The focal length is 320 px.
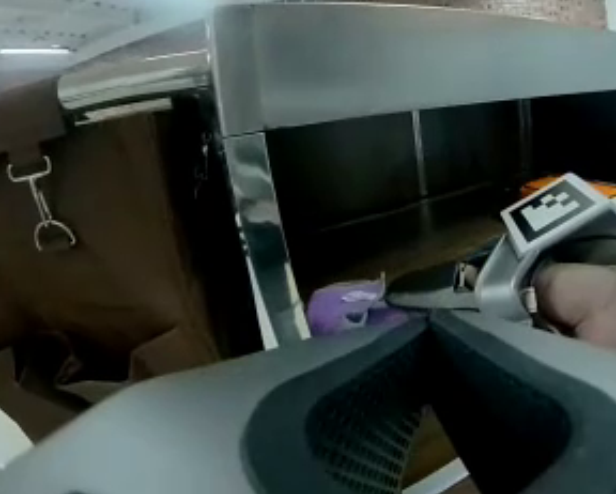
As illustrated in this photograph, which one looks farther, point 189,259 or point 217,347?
point 217,347

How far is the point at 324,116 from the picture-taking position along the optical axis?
0.198 metres

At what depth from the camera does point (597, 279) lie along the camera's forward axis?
13.2 centimetres

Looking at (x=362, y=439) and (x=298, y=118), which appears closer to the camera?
(x=362, y=439)

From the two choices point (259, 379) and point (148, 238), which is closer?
point (259, 379)

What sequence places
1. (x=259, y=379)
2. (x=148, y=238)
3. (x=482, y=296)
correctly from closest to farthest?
(x=259, y=379)
(x=482, y=296)
(x=148, y=238)

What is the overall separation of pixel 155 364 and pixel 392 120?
60.7cm

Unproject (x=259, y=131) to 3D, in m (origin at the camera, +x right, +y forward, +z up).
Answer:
(-0.032, 0.195, 0.068)

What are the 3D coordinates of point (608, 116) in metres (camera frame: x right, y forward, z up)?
(0.644, 0.459, 0.261)

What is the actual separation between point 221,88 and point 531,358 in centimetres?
19.8

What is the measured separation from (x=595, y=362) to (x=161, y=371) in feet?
0.850

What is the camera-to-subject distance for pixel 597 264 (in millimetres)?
153

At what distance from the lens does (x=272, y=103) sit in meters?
0.190

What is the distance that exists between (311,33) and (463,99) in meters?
0.126

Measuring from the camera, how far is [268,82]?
185 mm

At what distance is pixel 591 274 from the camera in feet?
0.449

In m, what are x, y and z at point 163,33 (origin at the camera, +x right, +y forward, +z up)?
(-1.921, 3.458, 2.396)

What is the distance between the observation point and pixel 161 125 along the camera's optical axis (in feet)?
0.663

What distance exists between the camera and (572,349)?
2.67 inches

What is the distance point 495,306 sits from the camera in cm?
17.1

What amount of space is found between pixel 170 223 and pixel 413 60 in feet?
0.648

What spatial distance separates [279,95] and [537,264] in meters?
0.191

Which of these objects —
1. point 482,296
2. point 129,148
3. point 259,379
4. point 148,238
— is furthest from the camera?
point 148,238
